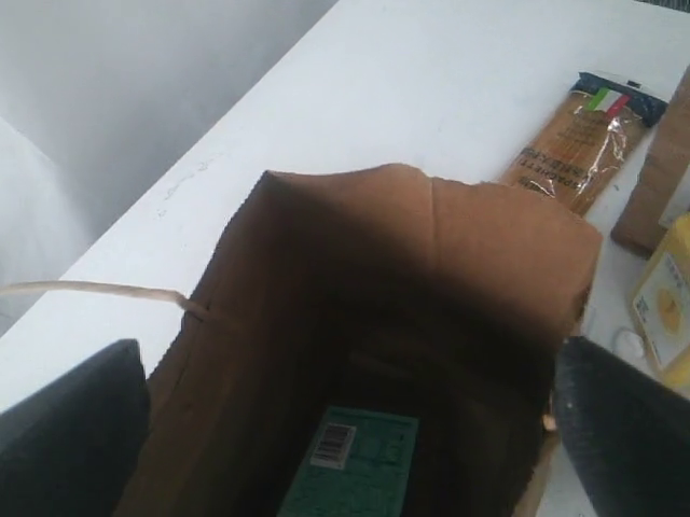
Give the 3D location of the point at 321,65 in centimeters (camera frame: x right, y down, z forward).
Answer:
(-2.8, -22.4, 70.3)

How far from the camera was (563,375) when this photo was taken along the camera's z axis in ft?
0.378

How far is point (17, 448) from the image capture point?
0.076 metres

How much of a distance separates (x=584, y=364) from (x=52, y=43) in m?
0.584

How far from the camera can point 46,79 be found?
21.43 inches

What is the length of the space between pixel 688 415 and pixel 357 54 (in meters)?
0.670

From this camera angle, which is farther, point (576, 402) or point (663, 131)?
point (663, 131)

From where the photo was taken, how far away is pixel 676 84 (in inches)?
21.66

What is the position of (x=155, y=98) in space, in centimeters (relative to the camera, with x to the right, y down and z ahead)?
(-22.9, -16.6, 65.2)

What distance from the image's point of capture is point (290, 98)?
26.69 inches

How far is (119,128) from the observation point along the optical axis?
0.634 metres

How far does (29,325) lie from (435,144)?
472 millimetres

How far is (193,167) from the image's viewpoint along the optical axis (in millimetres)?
647

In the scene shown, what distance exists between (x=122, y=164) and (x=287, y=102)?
21.8 centimetres

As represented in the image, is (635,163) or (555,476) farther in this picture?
(635,163)

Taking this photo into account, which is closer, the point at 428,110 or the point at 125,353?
the point at 125,353

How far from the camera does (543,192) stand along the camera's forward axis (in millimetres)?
493

